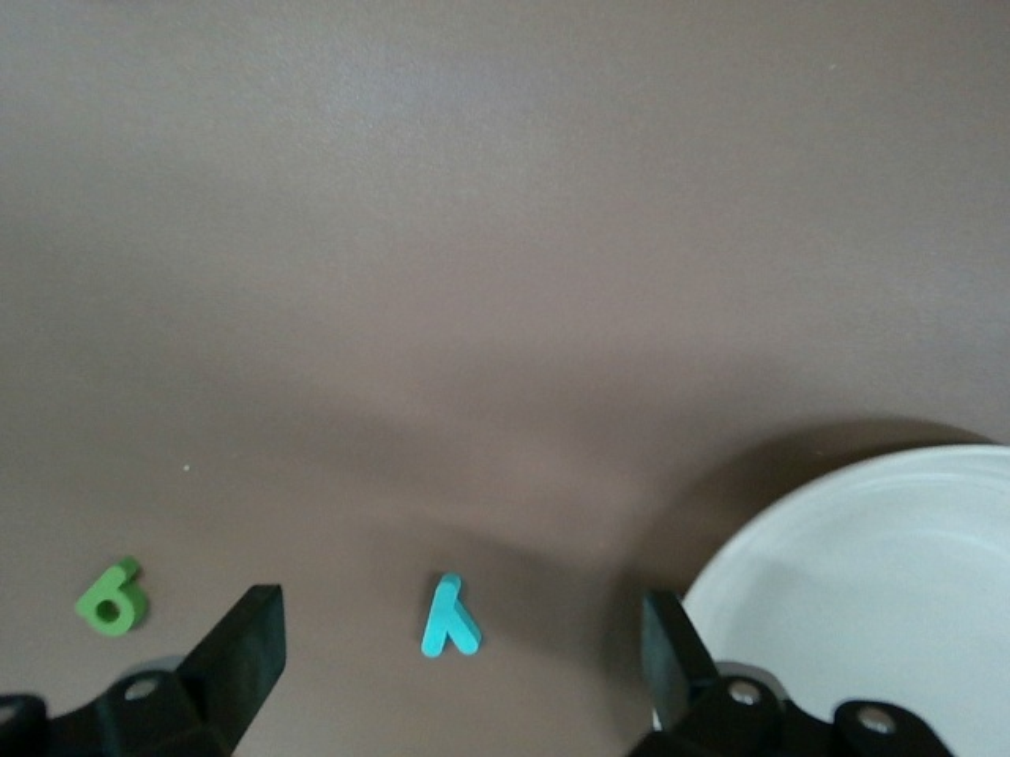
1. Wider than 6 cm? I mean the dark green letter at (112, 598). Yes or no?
No
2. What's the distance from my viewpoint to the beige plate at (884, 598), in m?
Looks like 0.227 m.
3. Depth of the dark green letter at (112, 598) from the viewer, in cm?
I'd estimate 25.8 cm.
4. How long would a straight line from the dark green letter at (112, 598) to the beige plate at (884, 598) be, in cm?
Roughly 31.2 cm in a straight line.
